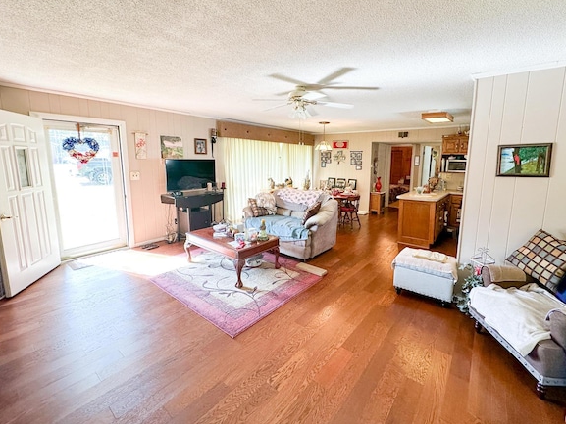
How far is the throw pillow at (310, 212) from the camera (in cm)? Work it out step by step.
Endpoints: (302, 222), (320, 206)
Real size ≈ 38.1 cm
Size in pixels = sqrt((320 - 302)^2 + (222 - 206)^2) = 24 px
Focal length ≈ 260 px
Depth = focal length * real size / size in pixels = 260 * 38.1 / 24 = 412.8 cm
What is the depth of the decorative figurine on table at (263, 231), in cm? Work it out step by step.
Endpoints: (261, 219), (264, 240)
Real size ≈ 27.4 cm
Size in pixels = sqrt((264 - 261)^2 + (240 - 219)^2) = 21 px
Depth = focal length * real size / size in pixels = 260 * 27.4 / 21 = 339.2 cm
